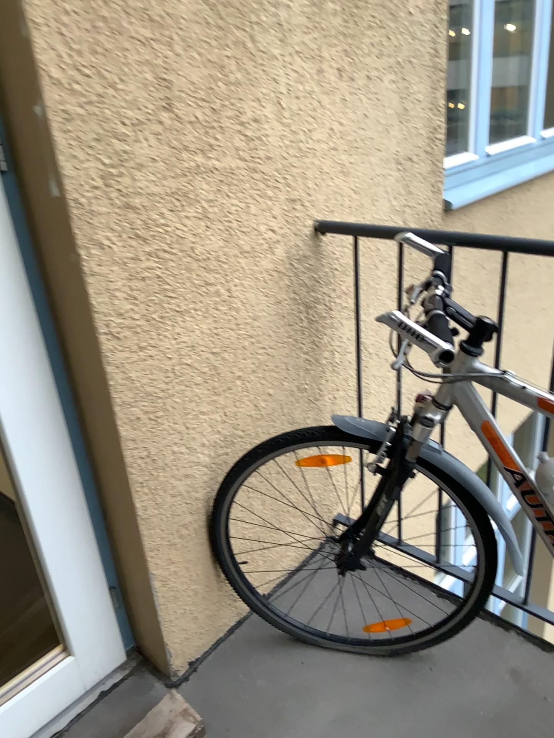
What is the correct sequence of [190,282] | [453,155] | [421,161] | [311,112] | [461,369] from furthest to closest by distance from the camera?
[453,155] > [421,161] > [311,112] > [190,282] > [461,369]

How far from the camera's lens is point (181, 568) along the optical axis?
4.98 feet

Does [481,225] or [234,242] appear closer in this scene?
[234,242]

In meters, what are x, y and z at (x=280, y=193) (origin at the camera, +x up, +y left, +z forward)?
(0.41, -0.01, 1.50)

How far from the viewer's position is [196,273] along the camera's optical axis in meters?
1.35

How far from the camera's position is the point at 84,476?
1.44 meters

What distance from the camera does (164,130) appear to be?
120cm

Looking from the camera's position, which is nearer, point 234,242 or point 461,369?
point 461,369

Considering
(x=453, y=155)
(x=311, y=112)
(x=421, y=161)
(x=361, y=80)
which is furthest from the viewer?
(x=453, y=155)

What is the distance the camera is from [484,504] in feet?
4.38

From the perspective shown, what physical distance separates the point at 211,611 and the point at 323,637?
307 mm

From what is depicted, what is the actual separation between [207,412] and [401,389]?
75 centimetres

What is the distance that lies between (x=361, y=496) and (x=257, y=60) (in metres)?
1.37

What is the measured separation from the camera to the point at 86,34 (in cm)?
105

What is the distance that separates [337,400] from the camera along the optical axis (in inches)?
73.0

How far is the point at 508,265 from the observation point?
2.47m

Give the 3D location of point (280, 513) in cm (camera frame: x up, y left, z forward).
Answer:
(-44, -1, 179)

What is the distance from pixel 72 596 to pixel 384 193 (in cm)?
138

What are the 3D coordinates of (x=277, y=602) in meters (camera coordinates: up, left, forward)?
(-0.69, 0.00, 1.75)

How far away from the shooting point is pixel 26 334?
122 cm

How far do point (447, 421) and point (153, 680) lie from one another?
3.51ft

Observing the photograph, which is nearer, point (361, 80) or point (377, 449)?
point (377, 449)

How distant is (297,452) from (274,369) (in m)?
0.25
